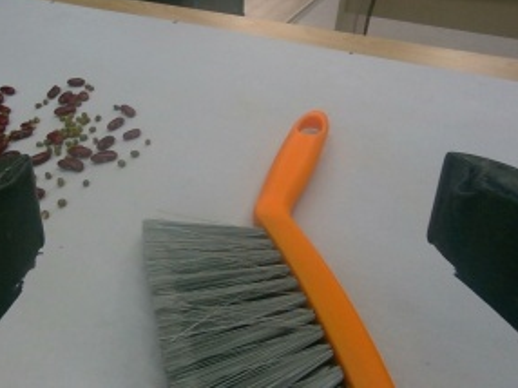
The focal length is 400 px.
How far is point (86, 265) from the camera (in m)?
0.199
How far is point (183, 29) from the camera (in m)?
0.441
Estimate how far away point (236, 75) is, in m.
0.354
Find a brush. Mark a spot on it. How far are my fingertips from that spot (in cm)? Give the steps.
Where the fingertips would meet: at (236, 193), depth ≈ 11.2 cm
Brush: at (261, 327), depth ≈ 15.9 cm
Ahead = object depth − fingertip depth = 15.9 − 11.2 = 4.7 cm
Right of the fingertips ≈ 1.4 cm
Down from the fingertips ≈ 5.7 cm
Distance = √(ahead² + right² + down²) = √(4.7² + 1.4² + 5.7²) = 7.5 cm
